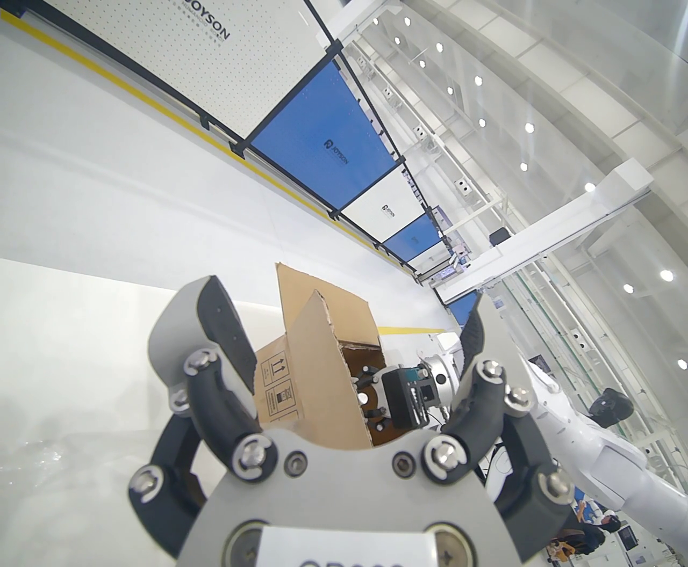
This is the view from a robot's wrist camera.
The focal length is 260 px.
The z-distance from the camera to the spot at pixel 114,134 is 1.18 metres.
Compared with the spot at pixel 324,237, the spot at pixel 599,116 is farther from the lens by 2.35 metres.
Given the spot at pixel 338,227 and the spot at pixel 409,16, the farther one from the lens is the spot at pixel 409,16.
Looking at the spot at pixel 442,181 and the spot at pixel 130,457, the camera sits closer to the spot at pixel 130,457.
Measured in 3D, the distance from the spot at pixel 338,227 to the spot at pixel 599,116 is 6.62 metres.
